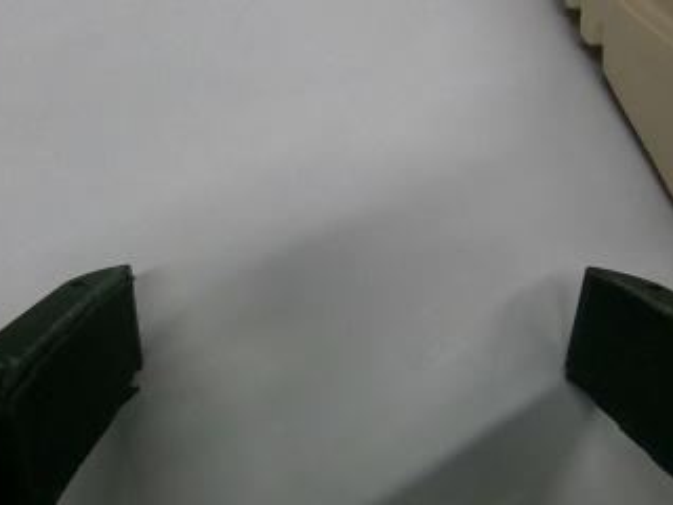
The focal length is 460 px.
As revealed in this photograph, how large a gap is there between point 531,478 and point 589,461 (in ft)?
0.038

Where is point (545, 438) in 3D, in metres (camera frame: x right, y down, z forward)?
(0.040, 0.035, 0.088)

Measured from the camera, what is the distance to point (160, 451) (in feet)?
0.273

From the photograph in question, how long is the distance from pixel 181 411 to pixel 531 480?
0.218 feet

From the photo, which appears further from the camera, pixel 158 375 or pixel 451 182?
pixel 451 182

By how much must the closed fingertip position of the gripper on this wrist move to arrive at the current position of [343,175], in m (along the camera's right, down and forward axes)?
(-0.002, -0.028, 0.010)

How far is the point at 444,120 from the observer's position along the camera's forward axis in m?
0.132

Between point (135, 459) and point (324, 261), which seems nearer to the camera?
point (135, 459)

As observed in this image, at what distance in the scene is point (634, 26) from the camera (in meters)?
0.127

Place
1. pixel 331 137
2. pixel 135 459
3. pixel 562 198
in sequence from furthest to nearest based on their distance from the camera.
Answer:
pixel 331 137
pixel 562 198
pixel 135 459

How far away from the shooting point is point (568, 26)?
149 millimetres

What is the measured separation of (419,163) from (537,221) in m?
0.037

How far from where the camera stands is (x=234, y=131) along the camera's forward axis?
12.8 centimetres

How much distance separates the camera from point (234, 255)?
0.375ft

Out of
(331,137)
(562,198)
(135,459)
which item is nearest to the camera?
(135,459)

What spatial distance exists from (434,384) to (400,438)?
12 mm

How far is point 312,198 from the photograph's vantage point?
121mm

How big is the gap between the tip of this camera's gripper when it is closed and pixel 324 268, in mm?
8

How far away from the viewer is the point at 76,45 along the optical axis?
5.51 inches

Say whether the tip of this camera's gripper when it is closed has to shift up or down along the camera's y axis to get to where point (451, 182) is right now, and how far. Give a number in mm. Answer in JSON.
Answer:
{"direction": "up", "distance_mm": 26}

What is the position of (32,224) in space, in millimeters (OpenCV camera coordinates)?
(-68, -6, 98)

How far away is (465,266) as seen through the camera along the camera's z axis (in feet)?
0.335

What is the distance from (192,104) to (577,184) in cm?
10.5

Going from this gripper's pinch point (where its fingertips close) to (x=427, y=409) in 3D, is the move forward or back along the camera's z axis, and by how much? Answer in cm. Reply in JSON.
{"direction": "back", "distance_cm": 2.6}

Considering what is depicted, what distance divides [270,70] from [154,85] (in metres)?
0.035

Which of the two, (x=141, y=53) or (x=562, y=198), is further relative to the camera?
(x=141, y=53)

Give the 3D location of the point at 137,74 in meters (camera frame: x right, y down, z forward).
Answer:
(-0.061, -0.054, 0.136)
